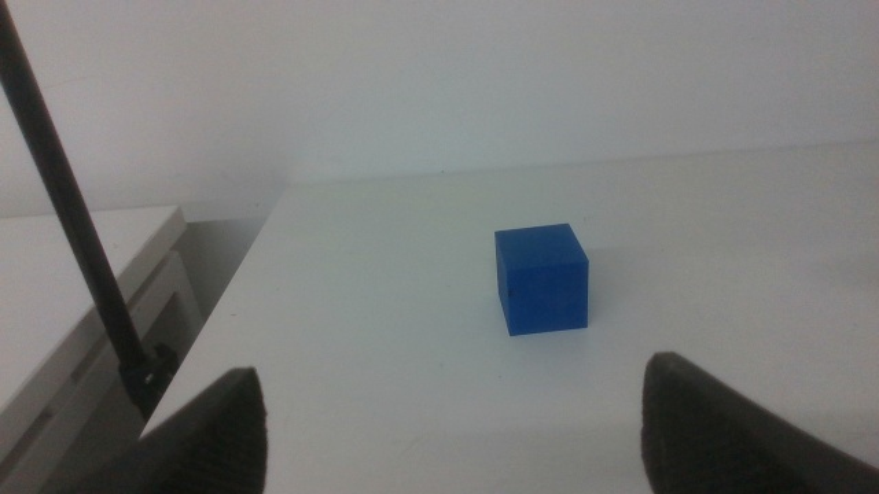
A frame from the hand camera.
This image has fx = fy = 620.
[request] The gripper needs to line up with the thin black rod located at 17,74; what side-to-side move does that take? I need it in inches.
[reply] left: 10.4
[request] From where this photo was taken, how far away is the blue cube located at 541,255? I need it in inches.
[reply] 15.0
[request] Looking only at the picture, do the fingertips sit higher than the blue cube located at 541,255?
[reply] no
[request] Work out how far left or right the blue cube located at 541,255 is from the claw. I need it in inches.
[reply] right: 2.3
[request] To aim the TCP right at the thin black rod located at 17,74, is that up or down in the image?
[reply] up
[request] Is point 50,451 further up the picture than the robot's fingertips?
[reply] no
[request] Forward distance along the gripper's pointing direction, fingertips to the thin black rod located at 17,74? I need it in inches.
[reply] 11.8
